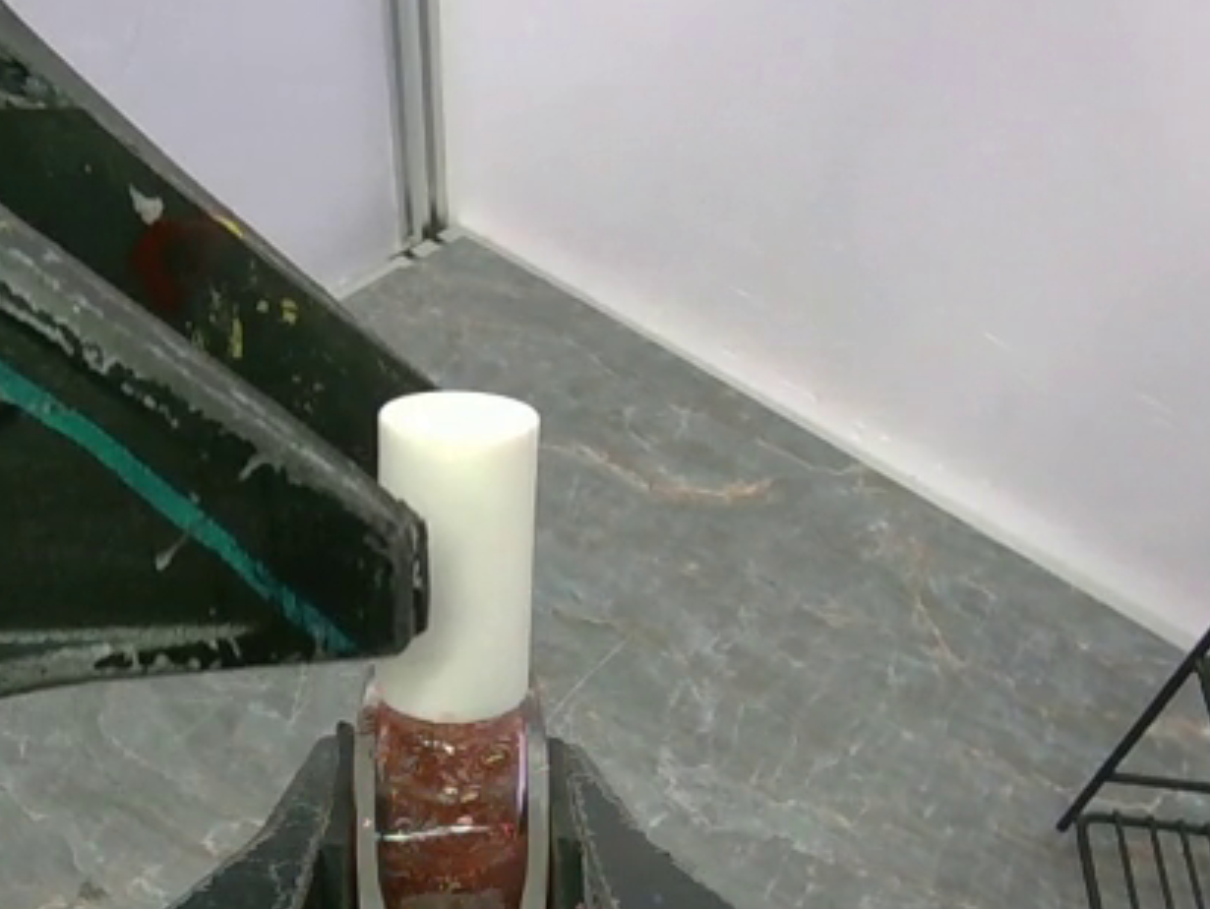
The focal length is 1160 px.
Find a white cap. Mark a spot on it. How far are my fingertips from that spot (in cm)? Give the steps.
Where the fingertips would meet: pixel (460, 768), depth ≈ 14.9 cm
White cap: pixel (458, 455), depth ≈ 10.4 cm
Forward = object depth − fingertip depth = 10.4 − 14.9 = -4.5 cm
Right of the fingertips ≈ 0.0 cm
Down from the fingertips ≈ -3.4 cm
Straight-line distance = √(forward² + right² + down²) = √((-4.5)² + 0.0² + (-3.4)²) = 5.6 cm
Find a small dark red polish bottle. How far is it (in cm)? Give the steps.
Location: (453, 739)
Opposite edges: (361, 714), (538, 714)
Apparent span = 538 − 361 = 177 px
Real span ≈ 1.8 cm
Distance from the camera = focal length × real span / apparent span = 1160 × 1.8 / 177 = 11.8 cm
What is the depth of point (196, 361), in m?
0.091
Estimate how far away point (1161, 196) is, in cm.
54.9
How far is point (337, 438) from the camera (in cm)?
12.9
